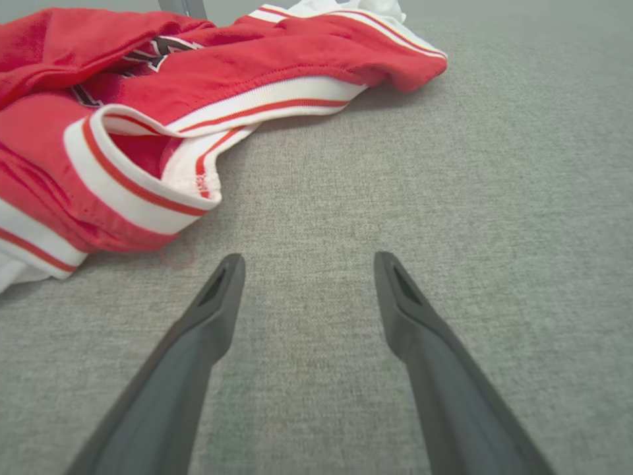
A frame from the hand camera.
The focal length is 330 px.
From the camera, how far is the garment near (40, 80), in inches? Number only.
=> 5.1
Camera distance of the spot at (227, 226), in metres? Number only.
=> 0.133
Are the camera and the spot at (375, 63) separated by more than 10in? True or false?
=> false
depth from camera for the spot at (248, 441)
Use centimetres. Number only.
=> 9.0
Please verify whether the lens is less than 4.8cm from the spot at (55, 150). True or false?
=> false
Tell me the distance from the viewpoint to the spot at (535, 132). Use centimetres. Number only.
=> 17.1
